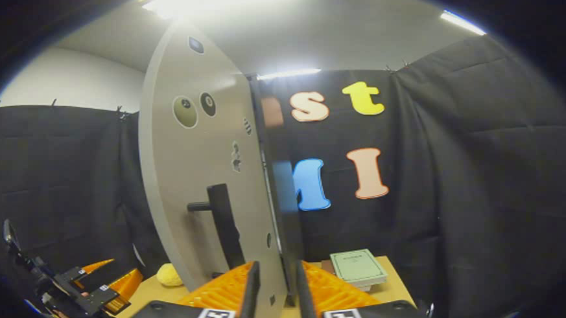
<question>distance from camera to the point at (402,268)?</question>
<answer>77.2 cm</answer>
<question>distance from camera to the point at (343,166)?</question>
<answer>94.0 cm</answer>
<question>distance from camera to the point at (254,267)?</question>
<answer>12.4 cm</answer>
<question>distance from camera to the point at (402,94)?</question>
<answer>92.6 cm</answer>
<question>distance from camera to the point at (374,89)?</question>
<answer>98.4 cm</answer>
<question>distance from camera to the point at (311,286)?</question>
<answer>9.3 cm</answer>
